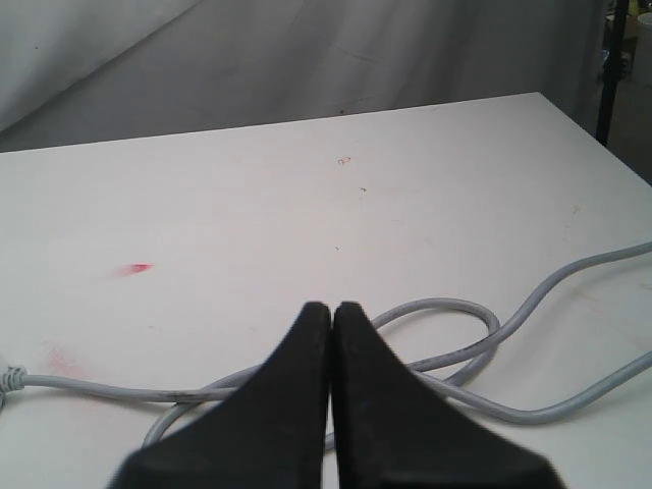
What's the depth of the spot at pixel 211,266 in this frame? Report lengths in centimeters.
about 43 cm
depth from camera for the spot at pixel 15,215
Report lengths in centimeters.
about 53 cm
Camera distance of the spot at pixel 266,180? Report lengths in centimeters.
about 55 cm
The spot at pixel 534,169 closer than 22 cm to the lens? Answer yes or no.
no
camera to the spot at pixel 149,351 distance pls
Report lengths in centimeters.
about 36 cm
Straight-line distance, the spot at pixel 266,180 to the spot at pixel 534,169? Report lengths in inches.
about 11 in
